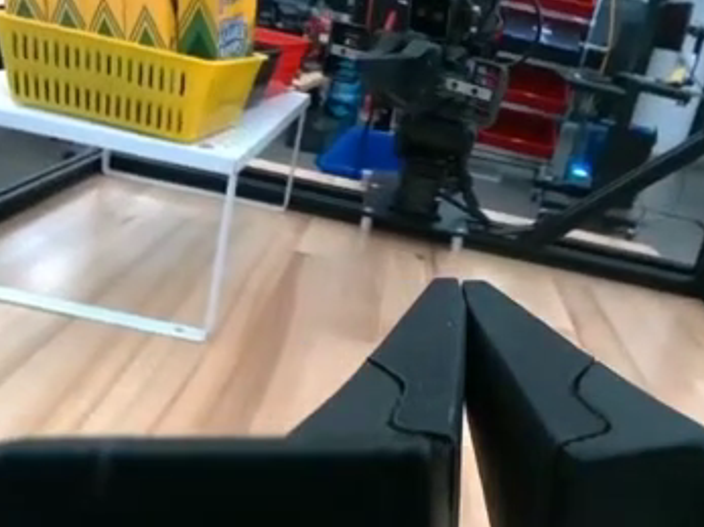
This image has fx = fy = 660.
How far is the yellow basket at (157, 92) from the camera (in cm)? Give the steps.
Actual size ≈ 5.5 cm
Edge pixels: (113, 124), (127, 42)
Size in the image = sqrt((127 - 113)^2 + (124 - 42)^2) = 83 px
Depth = focal length * actual size / size in the image = 660 * 5.5 / 83 = 43.7 cm
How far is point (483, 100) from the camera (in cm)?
56.7
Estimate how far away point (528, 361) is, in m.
0.075
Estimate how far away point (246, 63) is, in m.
0.463
